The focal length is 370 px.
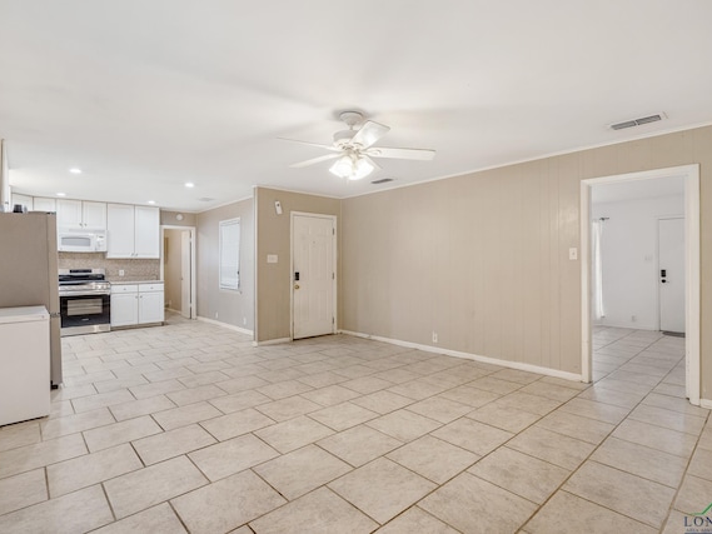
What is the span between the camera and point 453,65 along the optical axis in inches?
90.6

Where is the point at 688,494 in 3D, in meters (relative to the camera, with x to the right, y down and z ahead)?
(1.87, 1.28, 2.00)

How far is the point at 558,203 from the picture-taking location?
160 inches

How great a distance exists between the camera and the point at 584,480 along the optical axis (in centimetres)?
215

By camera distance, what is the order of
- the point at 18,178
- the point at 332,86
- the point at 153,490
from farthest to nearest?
the point at 18,178
the point at 332,86
the point at 153,490

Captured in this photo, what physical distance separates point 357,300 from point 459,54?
481cm

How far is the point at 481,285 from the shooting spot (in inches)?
189

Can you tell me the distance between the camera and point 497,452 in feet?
8.19

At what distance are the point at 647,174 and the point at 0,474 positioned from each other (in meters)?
5.55

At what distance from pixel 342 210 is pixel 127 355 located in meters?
4.06

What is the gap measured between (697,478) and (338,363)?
352cm

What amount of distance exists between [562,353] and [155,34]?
4.53 metres

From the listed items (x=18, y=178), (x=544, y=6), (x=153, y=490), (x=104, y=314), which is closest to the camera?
(x=544, y=6)

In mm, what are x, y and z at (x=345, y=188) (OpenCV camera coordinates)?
(-153, -1290, 6057)

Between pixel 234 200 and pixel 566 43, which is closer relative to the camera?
pixel 566 43

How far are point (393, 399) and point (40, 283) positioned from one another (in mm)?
3790

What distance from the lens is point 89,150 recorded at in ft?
13.6

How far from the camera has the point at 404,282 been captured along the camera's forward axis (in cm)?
579

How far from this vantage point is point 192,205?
7880mm

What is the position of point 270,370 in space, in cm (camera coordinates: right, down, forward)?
(-102, 126, 451)

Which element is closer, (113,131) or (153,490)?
(153,490)

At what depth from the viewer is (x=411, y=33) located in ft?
6.56

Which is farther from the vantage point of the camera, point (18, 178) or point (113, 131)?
point (18, 178)
